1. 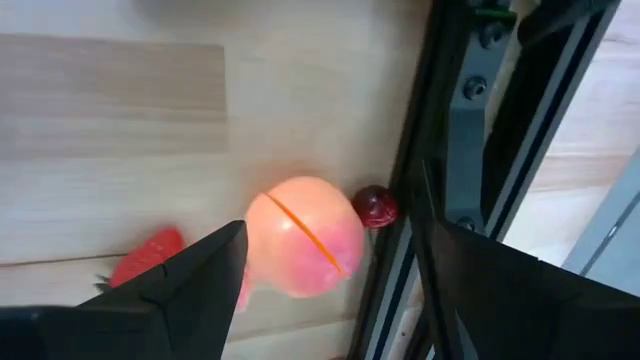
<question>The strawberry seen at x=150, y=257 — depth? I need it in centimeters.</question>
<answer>14.4 cm</answer>
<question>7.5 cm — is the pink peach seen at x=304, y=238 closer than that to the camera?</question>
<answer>nope</answer>
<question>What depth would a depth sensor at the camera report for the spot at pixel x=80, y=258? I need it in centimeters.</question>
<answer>14.8 cm</answer>
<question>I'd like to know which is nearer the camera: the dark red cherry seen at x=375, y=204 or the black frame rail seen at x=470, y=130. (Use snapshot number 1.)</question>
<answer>the black frame rail</answer>
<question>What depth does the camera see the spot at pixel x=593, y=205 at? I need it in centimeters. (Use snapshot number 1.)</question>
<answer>23.8 cm</answer>
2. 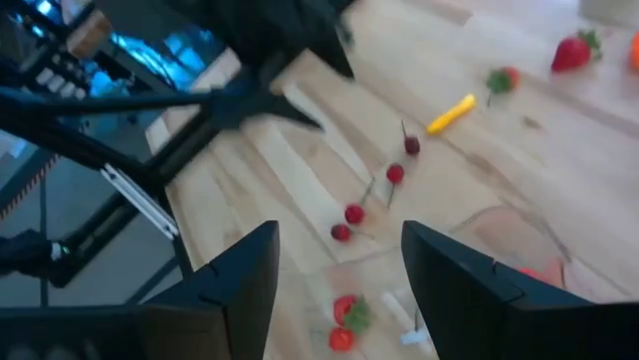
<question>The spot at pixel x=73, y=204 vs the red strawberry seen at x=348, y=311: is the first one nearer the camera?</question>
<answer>nope</answer>
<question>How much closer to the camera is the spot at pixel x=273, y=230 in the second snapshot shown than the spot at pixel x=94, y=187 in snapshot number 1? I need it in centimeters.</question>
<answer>3.6 cm</answer>
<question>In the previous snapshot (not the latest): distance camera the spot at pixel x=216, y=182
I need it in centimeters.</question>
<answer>14.6 cm</answer>
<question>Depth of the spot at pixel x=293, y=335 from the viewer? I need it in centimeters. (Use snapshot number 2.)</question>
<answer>37.5 cm</answer>
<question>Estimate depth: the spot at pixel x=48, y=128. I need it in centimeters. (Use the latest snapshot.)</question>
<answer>44.1 cm</answer>
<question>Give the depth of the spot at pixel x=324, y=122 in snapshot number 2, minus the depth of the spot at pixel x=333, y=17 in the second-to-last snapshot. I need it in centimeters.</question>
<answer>36.6 cm</answer>
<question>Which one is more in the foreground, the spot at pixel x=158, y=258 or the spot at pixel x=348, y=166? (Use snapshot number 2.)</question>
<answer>the spot at pixel x=348, y=166</answer>
